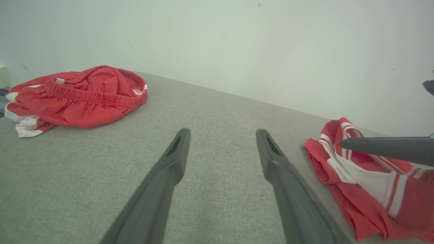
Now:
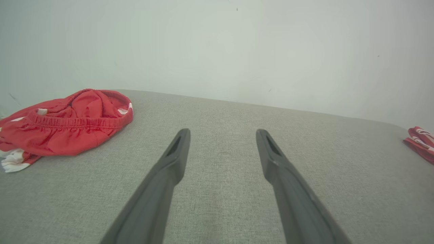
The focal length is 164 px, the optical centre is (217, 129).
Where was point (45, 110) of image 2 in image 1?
[63, 80]
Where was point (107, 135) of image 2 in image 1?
[122, 112]
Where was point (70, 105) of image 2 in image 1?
[86, 79]
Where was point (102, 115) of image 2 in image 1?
[117, 93]
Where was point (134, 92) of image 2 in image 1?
[147, 75]
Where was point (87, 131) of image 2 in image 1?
[103, 106]
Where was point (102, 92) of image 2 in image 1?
[119, 70]
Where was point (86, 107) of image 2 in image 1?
[103, 83]
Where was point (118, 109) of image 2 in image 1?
[133, 90]
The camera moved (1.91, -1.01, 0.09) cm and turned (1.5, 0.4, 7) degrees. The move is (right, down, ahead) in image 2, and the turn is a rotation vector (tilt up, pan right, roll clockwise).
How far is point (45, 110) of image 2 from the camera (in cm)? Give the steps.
Match in image 1: (63, 80)
Lens distortion: too large to triangulate
Depth by eye ≈ 24.0 cm
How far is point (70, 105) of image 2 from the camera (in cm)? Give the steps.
Match in image 1: (86, 79)
Lens distortion: too large to triangulate
Depth by eye ≈ 28.9 cm
